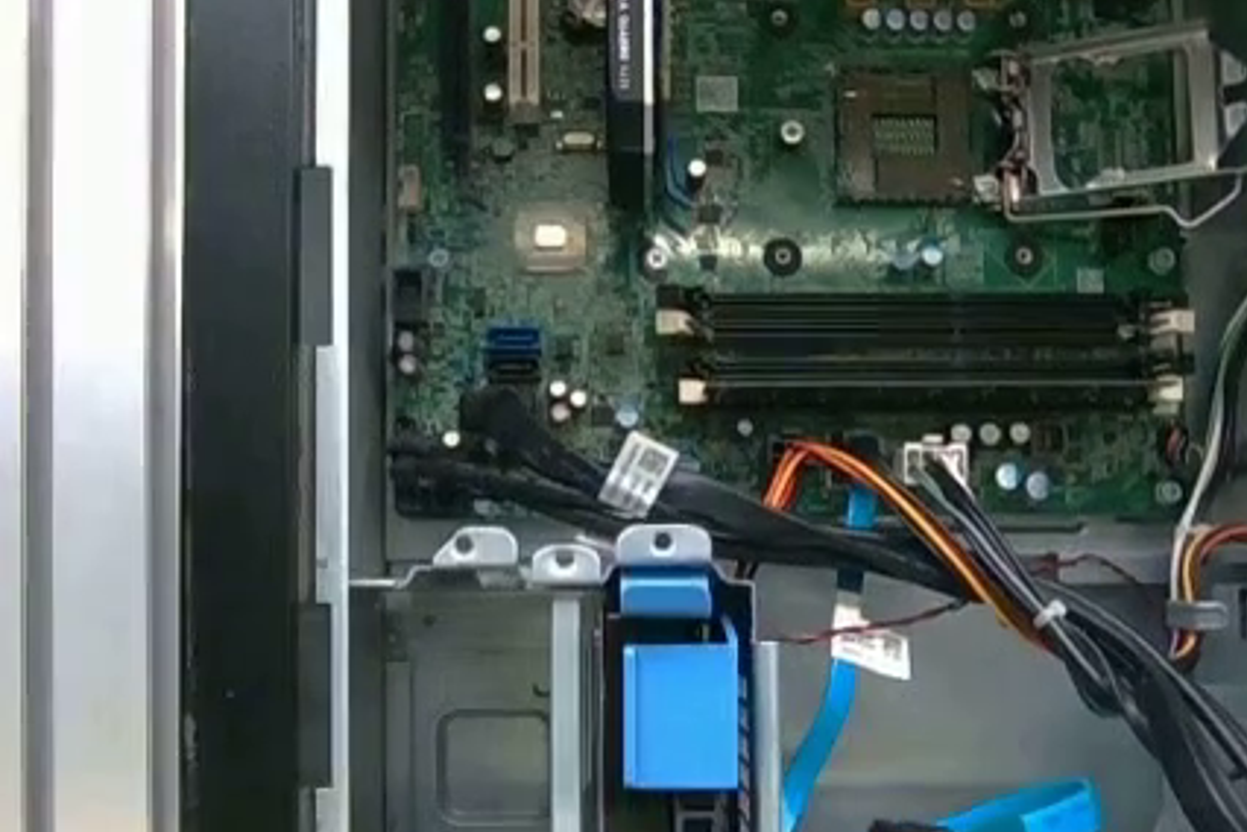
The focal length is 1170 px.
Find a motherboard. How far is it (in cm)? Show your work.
Position in the image: (712, 118)
Endpoints: (396, 175), (1137, 175)
Apparent size = 1137 - 396 = 741 px
True size ≈ 22.1 cm
Depth = focal length · true size / apparent size = 1170 · 22.1 / 741 = 34.9 cm
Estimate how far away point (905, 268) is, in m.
0.351
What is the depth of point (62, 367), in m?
0.371
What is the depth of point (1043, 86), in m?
0.352
